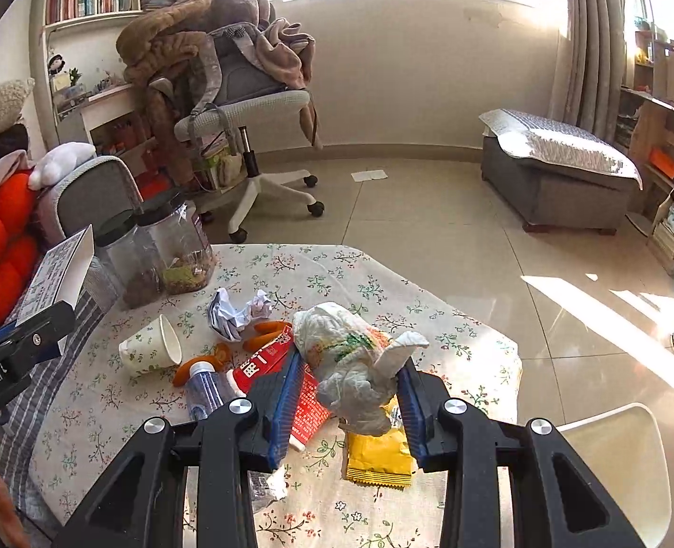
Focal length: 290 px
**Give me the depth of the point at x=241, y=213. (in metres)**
1.074 m.

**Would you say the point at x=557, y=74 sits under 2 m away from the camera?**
Yes.

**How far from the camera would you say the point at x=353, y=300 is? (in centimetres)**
The depth is 41.1 cm.

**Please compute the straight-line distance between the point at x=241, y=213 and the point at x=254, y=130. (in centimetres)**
I get 96.4 cm.

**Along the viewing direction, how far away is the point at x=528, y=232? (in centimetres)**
92.5 cm.

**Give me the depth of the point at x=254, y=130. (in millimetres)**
1705 mm or so.

